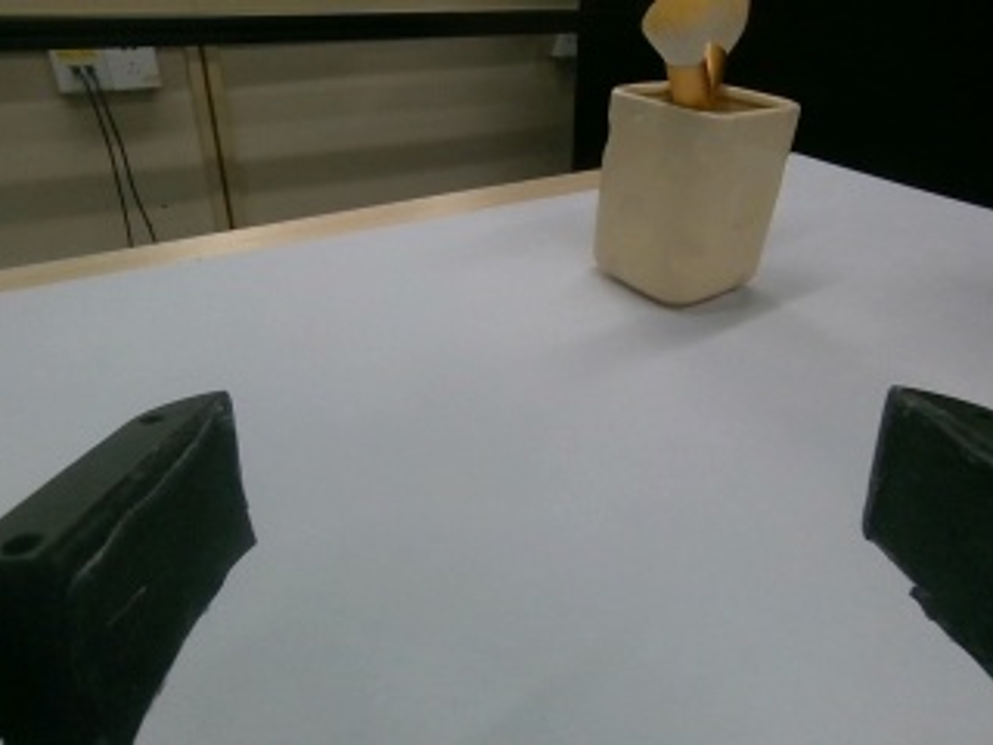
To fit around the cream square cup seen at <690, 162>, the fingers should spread 10 cm.
